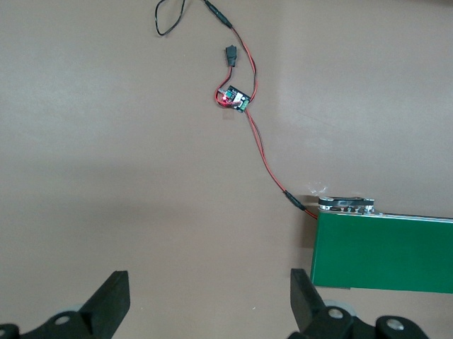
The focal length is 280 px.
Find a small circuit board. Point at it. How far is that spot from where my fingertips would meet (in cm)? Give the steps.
Where the fingertips would meet: at (211, 276), depth ≈ 16.4 cm
Small circuit board: at (233, 97), depth ≈ 54.5 cm
Ahead = object depth − fingertip depth = 54.5 − 16.4 = 38.1 cm
Right of the fingertips ≈ 2.1 cm
Down from the fingertips ≈ -21.3 cm
Straight-line distance = √(ahead² + right² + down²) = √(38.1² + 2.1² + (-21.3)²) = 43.7 cm
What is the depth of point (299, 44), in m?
0.544
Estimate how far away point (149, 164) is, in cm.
56.9
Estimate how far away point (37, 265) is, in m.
0.590
